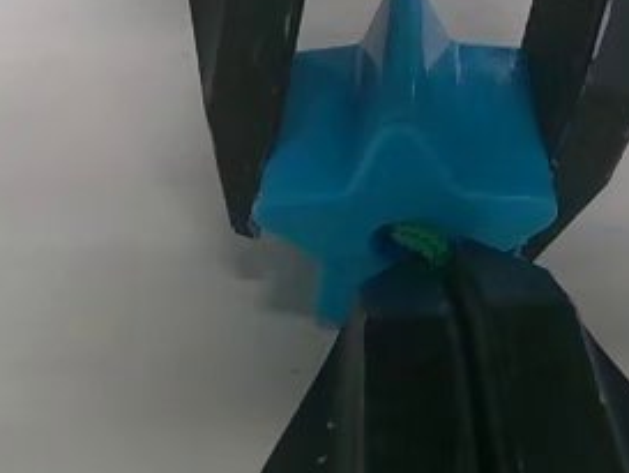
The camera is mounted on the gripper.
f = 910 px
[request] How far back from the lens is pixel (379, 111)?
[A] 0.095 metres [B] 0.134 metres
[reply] [A] 0.095 metres
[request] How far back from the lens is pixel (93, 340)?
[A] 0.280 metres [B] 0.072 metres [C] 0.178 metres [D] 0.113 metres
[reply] [D] 0.113 metres
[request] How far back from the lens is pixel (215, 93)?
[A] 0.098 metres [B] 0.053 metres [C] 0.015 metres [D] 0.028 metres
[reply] [A] 0.098 metres
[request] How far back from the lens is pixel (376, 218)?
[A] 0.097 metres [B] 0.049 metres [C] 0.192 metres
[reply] [A] 0.097 metres
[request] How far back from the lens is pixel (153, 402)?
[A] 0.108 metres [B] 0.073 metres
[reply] [A] 0.108 metres
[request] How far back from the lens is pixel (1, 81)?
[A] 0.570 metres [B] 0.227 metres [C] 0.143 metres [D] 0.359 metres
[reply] [C] 0.143 metres
